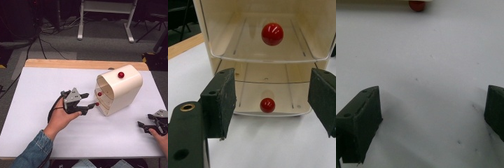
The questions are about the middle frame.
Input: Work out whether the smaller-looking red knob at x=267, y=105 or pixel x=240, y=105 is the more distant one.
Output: pixel x=240, y=105
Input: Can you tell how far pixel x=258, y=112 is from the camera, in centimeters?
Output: 21.2 cm
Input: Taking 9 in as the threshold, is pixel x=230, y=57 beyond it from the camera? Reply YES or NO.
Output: NO
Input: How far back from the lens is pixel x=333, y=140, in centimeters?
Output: 19.2 cm
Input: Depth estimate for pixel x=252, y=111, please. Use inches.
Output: 8.4 in
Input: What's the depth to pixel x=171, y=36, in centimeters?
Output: 220.3 cm
